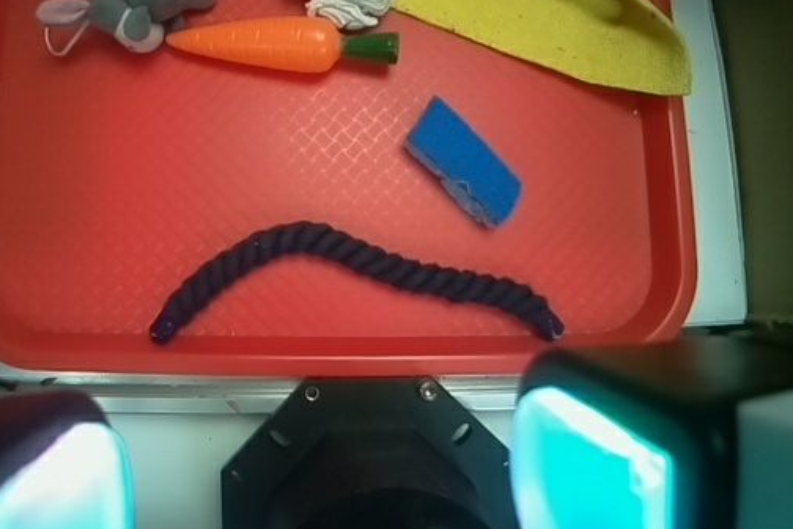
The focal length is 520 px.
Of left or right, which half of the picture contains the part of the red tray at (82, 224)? Left.
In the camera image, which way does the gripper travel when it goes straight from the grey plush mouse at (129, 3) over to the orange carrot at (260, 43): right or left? Right.
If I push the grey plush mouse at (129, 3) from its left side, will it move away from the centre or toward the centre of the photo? Toward the centre.
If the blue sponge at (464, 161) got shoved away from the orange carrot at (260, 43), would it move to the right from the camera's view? Yes.
